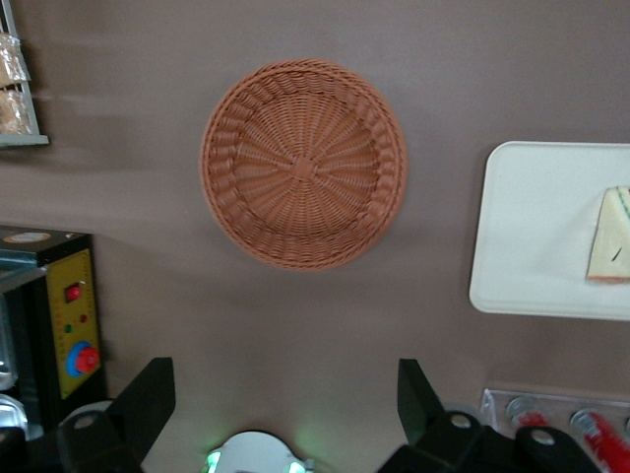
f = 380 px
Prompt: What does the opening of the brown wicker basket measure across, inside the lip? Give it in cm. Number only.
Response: 27.4

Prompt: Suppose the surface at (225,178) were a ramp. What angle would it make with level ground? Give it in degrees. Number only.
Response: 54

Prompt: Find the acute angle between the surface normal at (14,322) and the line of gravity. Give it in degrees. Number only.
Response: 10

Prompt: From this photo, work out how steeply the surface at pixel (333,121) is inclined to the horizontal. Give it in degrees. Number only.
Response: 1

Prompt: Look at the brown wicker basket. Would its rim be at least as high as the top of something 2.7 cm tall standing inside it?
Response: yes

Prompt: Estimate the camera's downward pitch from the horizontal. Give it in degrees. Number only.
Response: 75

